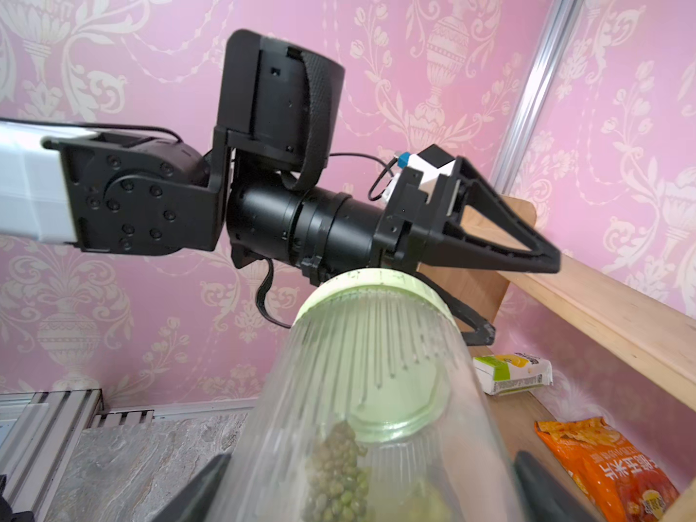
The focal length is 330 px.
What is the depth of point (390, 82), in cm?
55.9
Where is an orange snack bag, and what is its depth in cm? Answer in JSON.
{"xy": [617, 477], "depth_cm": 36.7}
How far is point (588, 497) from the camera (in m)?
0.382
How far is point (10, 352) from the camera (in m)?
0.532
